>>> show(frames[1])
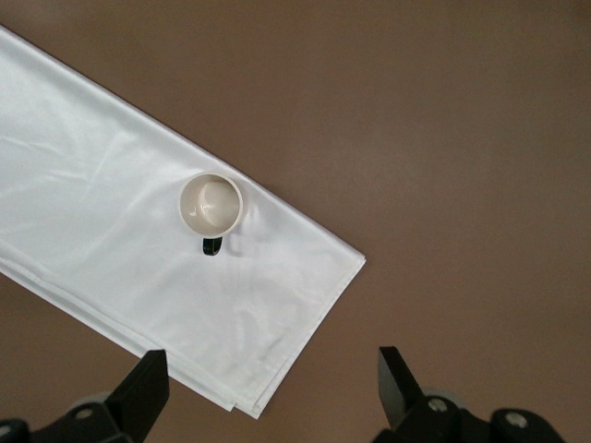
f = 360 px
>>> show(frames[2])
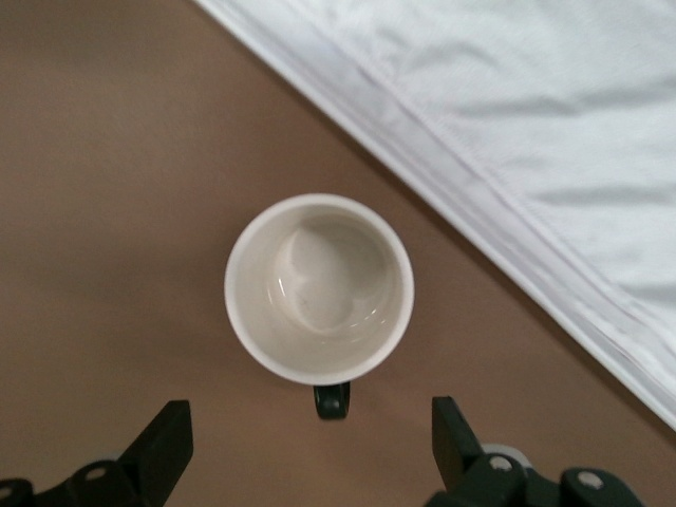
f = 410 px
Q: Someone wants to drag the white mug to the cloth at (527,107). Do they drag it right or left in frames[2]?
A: Right
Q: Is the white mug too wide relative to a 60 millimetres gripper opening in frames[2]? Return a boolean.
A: True
